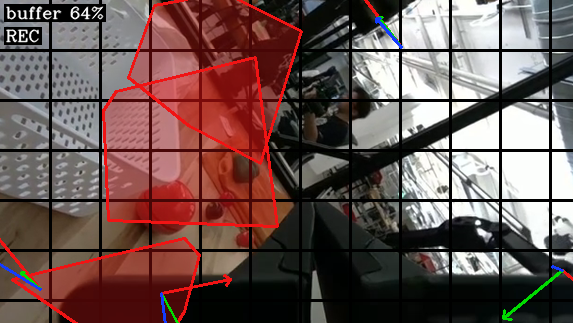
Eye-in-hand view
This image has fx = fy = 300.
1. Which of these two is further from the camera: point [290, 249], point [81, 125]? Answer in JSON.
{"estimate": "point [81, 125]"}
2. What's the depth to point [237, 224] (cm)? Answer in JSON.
{"estimate_cm": 47}
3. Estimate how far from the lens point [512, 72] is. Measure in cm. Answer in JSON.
{"estimate_cm": 287}
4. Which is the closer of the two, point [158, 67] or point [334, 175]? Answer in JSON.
{"estimate": "point [158, 67]"}
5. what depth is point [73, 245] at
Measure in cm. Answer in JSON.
{"estimate_cm": 22}
